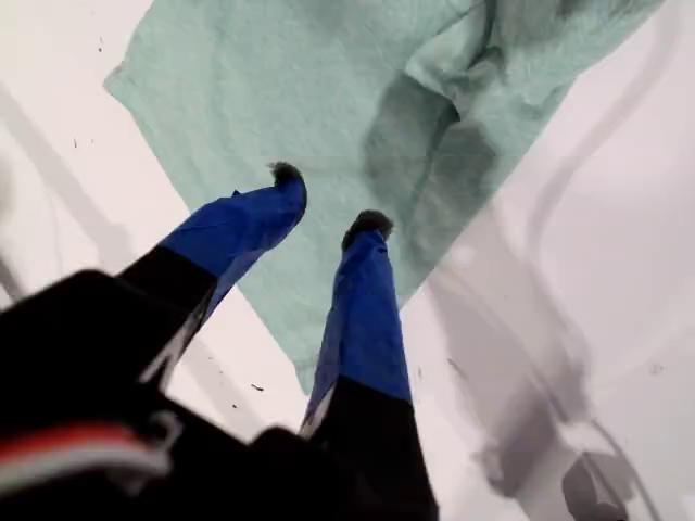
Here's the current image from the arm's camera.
**Tell me the distance from the viewpoint to pixel (678,90). In centimetres, please. Roughly is fine. Tell me briefly.**
Roughly 23 cm from the viewpoint.

**Give the depth of pixel (384,104) relative to the camera. In centimetres, please. Roughly is fine. Tell me briefly.**
Roughly 29 cm.

**Depth estimate for pixel (689,203), please. In centimetres, please. Roughly is fine. Answer in a sentence.**
It's 24 cm away.

**Give the 3D distance separating pixel (667,70) and pixel (689,203). In centimetres, please. Roughly is fine. Tell me briefly.**
Looks like 6 cm.

**From the camera, how far is pixel (526,378)? In centimetres, please. Roughly is fine. Tell me briefly.**
Somewhere near 30 cm.

**As seen in the photo, which lies farther from the camera: pixel (667,70) or pixel (581,335)? Answer in a sentence.**
The farther one is pixel (581,335).

